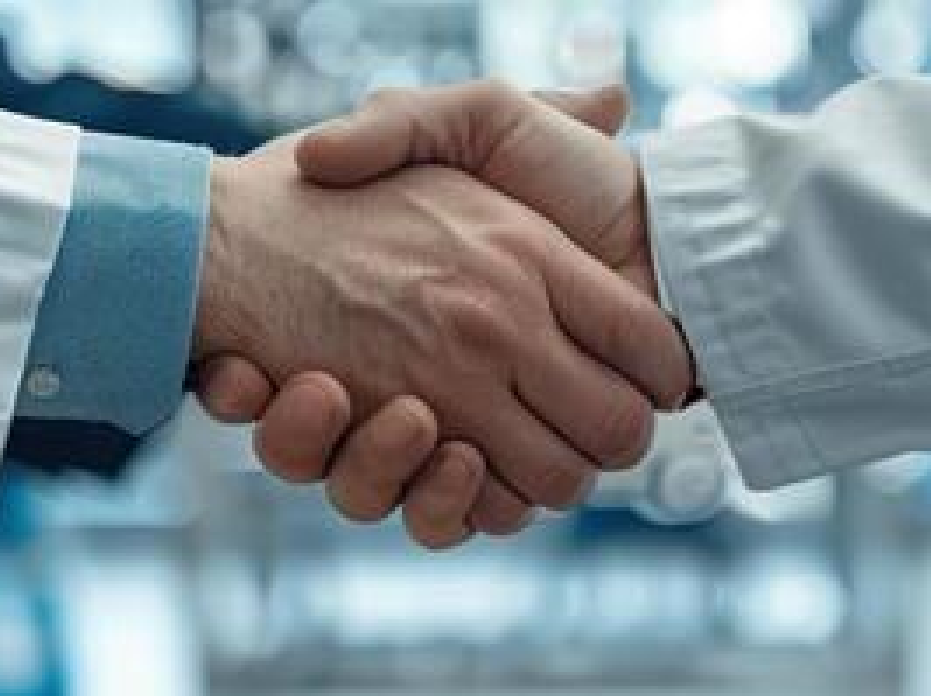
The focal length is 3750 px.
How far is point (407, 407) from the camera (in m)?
1.477
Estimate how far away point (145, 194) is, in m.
1.397
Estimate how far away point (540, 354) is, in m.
1.474
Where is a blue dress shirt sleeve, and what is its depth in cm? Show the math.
Position in the image: (120, 288)
Edge pixels: (89, 421), (155, 141)
Size in the image = √((155 - 89)² + (421 - 141)²) = 288 px
Real size ≈ 10.6 cm
Distance = focal length · real size / size in the image = 3750 · 10.6 / 288 = 138.0 cm
